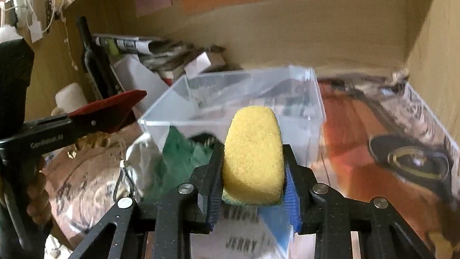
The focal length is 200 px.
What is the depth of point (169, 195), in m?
0.069
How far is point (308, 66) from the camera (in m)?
0.438
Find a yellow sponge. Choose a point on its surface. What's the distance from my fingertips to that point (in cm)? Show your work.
Where the fingertips would meet: at (252, 157), depth ≈ 12.9 cm
Yellow sponge: at (253, 175), depth ≈ 9.4 cm
Ahead = object depth - fingertip depth = 9.4 - 12.9 = -3.5 cm
Right of the fingertips ≈ 0.0 cm
Down from the fingertips ≈ -0.1 cm
Total distance = √(ahead² + right² + down²) = √((-3.5)² + 0.0² + (-0.1)²) = 3.5 cm
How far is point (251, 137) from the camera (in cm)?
11.3
